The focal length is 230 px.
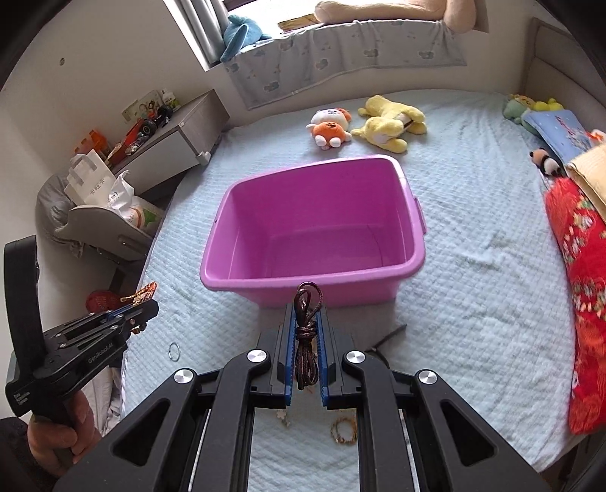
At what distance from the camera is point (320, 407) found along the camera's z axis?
1.232 ft

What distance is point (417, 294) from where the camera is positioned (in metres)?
0.430

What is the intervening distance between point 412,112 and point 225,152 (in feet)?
2.626

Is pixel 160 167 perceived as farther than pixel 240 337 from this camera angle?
Yes

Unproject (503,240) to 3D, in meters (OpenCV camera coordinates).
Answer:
(0.484, -0.043, 0.412)

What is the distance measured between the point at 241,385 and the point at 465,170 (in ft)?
2.487

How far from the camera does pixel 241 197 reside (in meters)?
0.489

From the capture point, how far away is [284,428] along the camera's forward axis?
368 millimetres

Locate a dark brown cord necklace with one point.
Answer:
(305,333)

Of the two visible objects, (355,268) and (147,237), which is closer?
(355,268)

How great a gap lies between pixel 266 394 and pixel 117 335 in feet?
0.456

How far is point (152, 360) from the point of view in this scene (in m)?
0.524

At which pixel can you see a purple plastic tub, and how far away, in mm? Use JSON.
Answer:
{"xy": [411, 265], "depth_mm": 277}

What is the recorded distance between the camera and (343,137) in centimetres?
70.6

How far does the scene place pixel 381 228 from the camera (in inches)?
20.77

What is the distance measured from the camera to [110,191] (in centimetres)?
67.0

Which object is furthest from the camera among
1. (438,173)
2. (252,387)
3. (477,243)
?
(438,173)

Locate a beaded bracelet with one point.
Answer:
[343, 432]

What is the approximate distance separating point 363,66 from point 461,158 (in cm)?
65.4

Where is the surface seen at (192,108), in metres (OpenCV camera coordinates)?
(-0.472, -0.635, 0.754)
